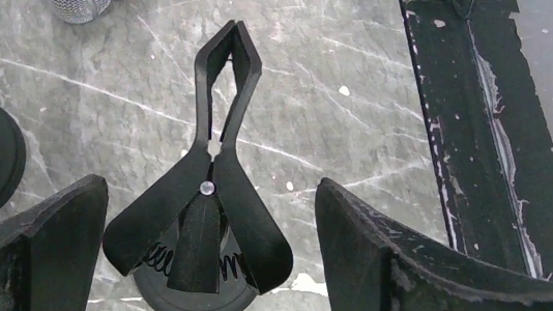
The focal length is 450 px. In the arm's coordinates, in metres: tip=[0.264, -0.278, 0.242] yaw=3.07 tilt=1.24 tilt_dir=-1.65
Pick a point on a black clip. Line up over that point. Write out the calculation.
Black clip: pixel (203, 196)
Spot straight below the gripper: (210, 181)
Error right in the picture ~ -0.001 m
Error up in the picture ~ -0.010 m
Picture right, in the arm's axes = (cos(yaw), sin(yaw)) = (cos(3.07), sin(3.07)) = (-0.997, 0.072)
Picture up, in the arm's axes = (-sin(yaw), cos(yaw)) = (-0.072, -0.997)
Move = error right * picture right + error up * picture up = -0.001 * (-0.997, 0.072) + (-0.010) * (-0.072, -0.997) = (0.002, 0.010) m
New position = tip + move = (0.264, -0.278) + (0.002, 0.010) = (0.266, -0.268) m
Length of the move = sqrt(0.002**2 + 0.010**2) = 0.010 m
Lined up before moving (within 0.02 m)? 0.010 < 0.02, so yes
